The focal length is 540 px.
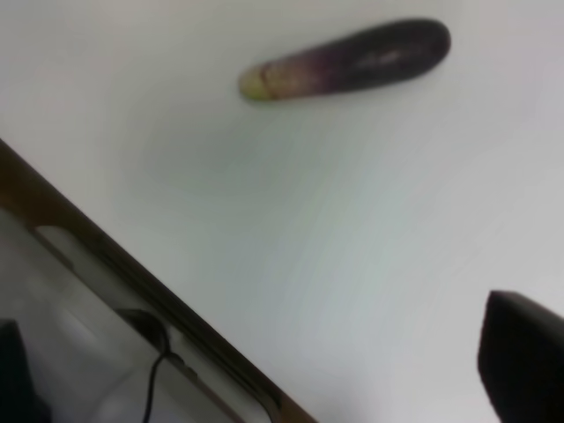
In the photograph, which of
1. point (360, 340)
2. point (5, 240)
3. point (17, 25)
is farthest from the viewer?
point (5, 240)

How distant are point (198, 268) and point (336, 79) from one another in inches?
6.55

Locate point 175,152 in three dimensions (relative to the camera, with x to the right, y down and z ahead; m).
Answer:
(-0.084, -0.053, 0.407)

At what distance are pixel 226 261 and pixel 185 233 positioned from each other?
0.037m

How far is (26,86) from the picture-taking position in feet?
1.400

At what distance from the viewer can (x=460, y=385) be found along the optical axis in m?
0.361

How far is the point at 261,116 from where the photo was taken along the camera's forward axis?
40.7 centimetres

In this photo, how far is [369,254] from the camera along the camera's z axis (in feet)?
1.251

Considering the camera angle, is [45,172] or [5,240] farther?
[5,240]

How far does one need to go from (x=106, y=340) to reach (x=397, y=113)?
361 mm

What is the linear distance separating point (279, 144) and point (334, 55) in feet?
0.241

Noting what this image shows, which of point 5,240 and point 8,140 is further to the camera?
point 5,240

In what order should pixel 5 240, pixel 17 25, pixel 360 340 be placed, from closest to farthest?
pixel 360 340 < pixel 17 25 < pixel 5 240

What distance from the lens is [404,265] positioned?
0.378 meters

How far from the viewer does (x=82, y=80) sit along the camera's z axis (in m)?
0.424

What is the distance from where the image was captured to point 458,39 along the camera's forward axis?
0.405m

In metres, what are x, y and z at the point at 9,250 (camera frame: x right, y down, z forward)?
(-0.287, 0.028, 0.562)

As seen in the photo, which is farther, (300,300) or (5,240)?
(5,240)

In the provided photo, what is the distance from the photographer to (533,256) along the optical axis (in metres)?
0.372

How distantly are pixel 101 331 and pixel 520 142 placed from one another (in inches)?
16.59

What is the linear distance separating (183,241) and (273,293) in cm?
7.6

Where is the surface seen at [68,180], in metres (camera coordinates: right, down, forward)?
(-0.165, -0.032, 0.411)

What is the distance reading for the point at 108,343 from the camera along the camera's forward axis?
1.789ft
